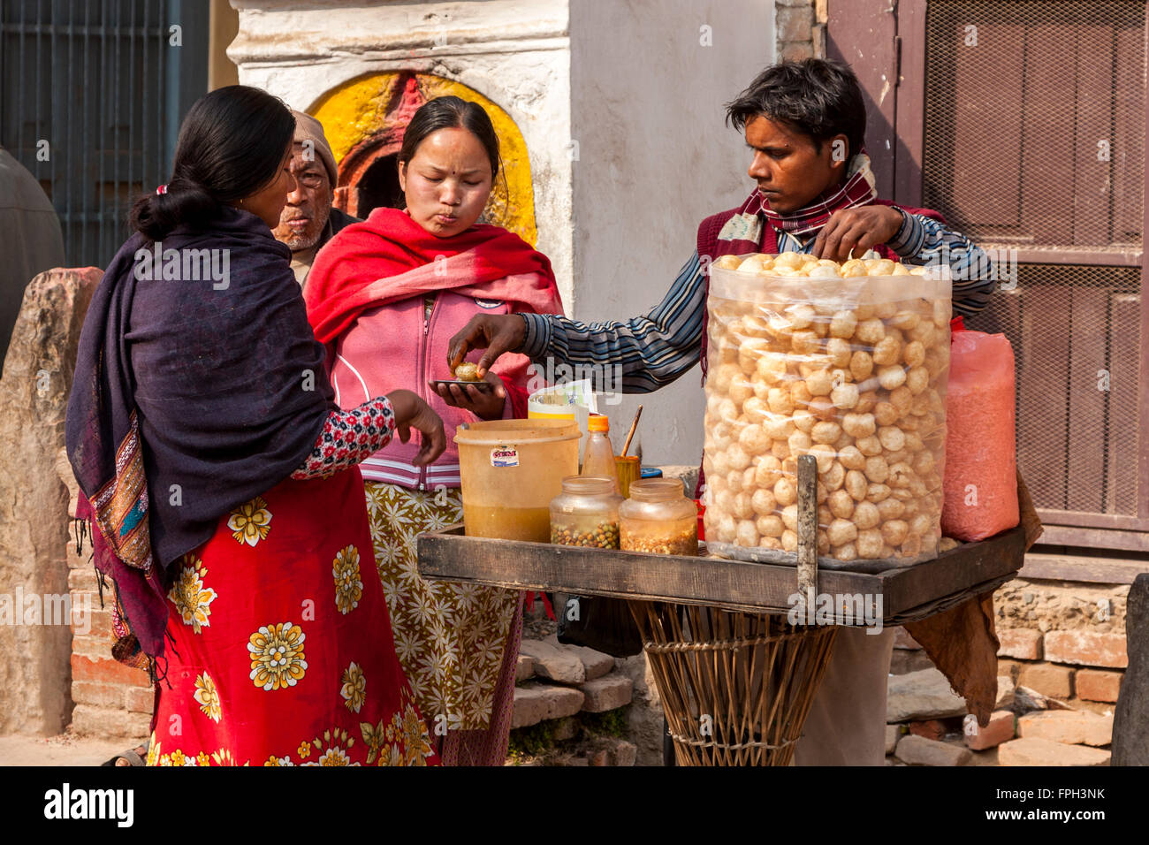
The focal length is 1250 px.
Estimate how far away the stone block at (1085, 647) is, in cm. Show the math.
Endpoints: (1043, 645), (1126, 651)
True size ≈ 31.5 cm
Size in pixels = sqrt((1126 - 1043)^2 + (651 - 645)^2) = 83 px
Depth = focal length * true size / size in pixels = 1250 * 31.5 / 83 = 474.4 cm
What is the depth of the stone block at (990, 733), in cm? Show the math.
Endpoints: (964, 736), (1015, 725)
True size ≈ 19.2 cm
Size in pixels = sqrt((1015 - 964)^2 + (736 - 725)^2) = 52 px
Depth = focal length * true size / size in pixels = 1250 * 19.2 / 52 = 461.5 cm
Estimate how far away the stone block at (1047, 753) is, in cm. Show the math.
Endpoints: (997, 752), (1110, 752)
True size ≈ 39.9 cm
Size in pixels = 1110 - 997 = 113 px
Depth = focal length * true size / size in pixels = 1250 * 39.9 / 113 = 441.4 cm
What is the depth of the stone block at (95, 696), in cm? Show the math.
Endpoints: (71, 691), (124, 697)
True size ≈ 19.1 cm
Size in pixels = sqrt((124 - 71)^2 + (697 - 691)^2) = 53 px
Depth = focal length * true size / size in pixels = 1250 * 19.1 / 53 = 450.5 cm
